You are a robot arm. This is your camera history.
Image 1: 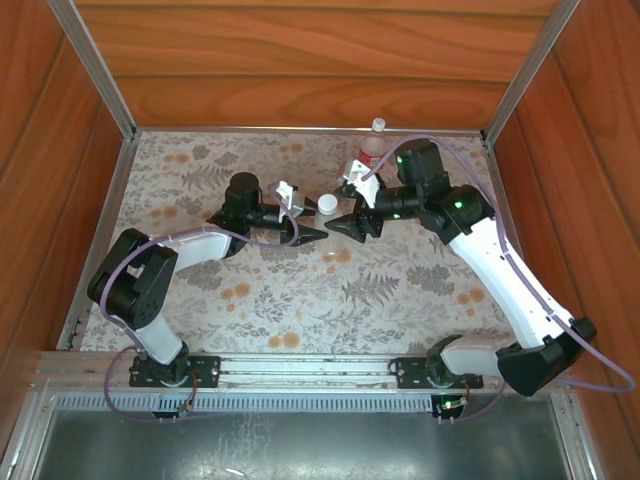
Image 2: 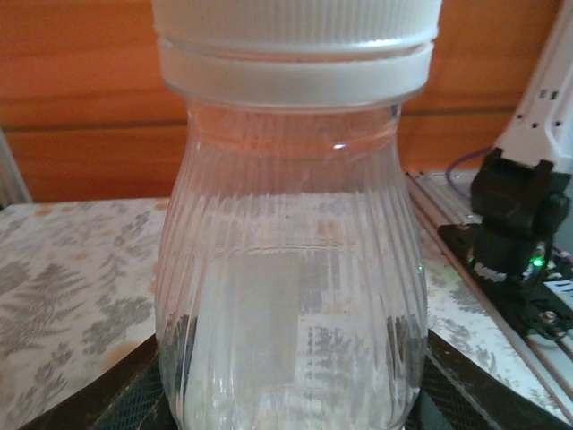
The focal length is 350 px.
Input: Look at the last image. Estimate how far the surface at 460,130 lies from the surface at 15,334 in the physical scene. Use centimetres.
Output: 76.2
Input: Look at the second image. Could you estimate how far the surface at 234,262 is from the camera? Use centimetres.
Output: 6.8
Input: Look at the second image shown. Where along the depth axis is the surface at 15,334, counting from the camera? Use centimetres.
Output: 36.9
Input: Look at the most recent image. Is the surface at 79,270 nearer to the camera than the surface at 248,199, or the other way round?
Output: surface at 248,199
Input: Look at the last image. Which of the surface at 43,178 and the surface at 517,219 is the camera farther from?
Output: surface at 43,178
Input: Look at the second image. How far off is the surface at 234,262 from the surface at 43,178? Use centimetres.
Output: 75.9
